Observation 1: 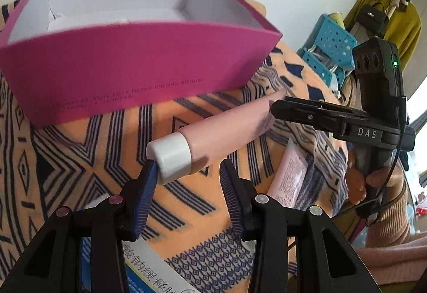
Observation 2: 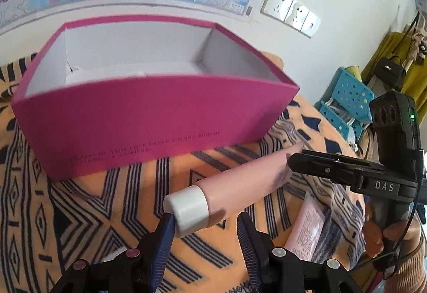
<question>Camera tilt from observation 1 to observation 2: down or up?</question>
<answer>up</answer>
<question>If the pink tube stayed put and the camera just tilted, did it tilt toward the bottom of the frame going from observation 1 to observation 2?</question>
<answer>no</answer>
